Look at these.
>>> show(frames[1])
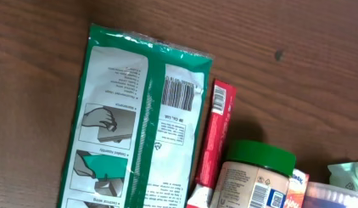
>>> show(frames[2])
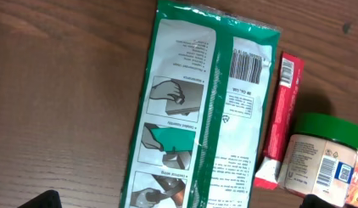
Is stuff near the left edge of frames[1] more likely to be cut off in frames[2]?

no

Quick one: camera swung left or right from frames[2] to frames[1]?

right

